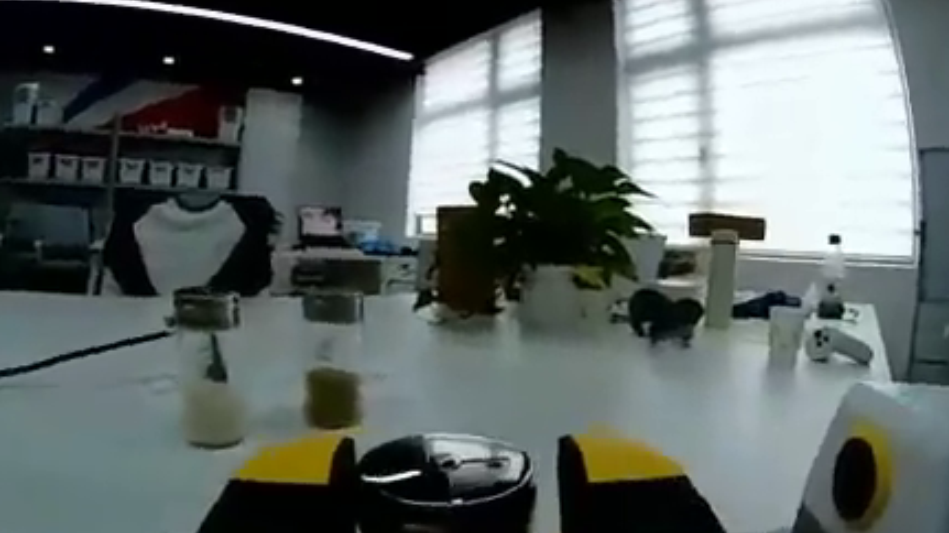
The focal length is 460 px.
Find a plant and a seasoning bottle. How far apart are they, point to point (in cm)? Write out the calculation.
Plant: pixel (566, 216), depth ≈ 90.0 cm
Seasoning bottle: pixel (331, 311), depth ≈ 37.6 cm
Difference in the image plane ≈ 33.2 cm
Depth difference = 90.0 - 37.6 = 52.4 cm
Total distance = √(difference in the image plane² + depth difference²) = √(33.2² + 52.4²) = 62.0 cm
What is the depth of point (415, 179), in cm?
446.8
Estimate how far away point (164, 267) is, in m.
0.988
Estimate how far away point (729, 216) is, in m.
1.572
